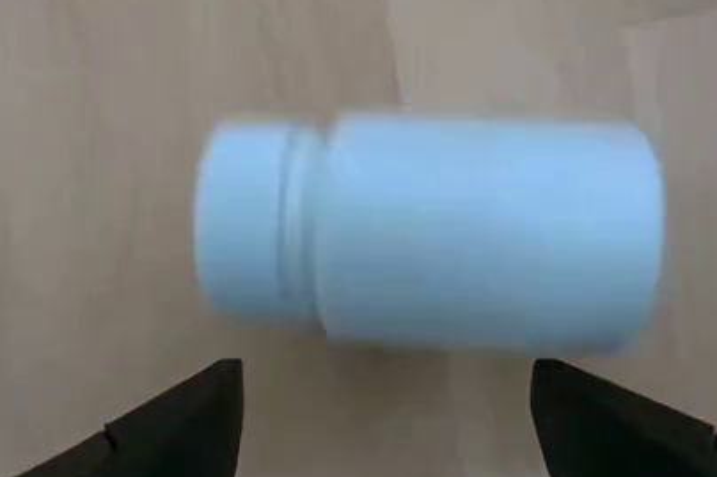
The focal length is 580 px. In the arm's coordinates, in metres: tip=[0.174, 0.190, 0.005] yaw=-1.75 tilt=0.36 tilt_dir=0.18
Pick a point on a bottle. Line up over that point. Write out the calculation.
Bottle: pixel (442, 233)
Spot straight below the gripper: (387, 367)
Error right in the image ≈ 0.009 m
Error up in the image ≈ 0.027 m
Image right, in the arm's axes = (cos(yaw), sin(yaw)) = (cos(-1.75), sin(-1.75)) = (-0.178, -0.984)
Image up, in the arm's axes = (-sin(yaw), cos(yaw)) = (0.984, -0.178)
Move = error right × image right + error up × image up = 0.009 × (-0.178, -0.984) + 0.027 × (0.984, -0.178) = (0.025, -0.014) m
Target = tip + move = (0.174, 0.190) + (0.025, -0.014) = (0.199, 0.176) m
Length of the move = √(0.025² + (-0.014)²) = 0.029 m
Lined up before moving (within 0.02 m)? 0.029 ≥ 0.02, so no
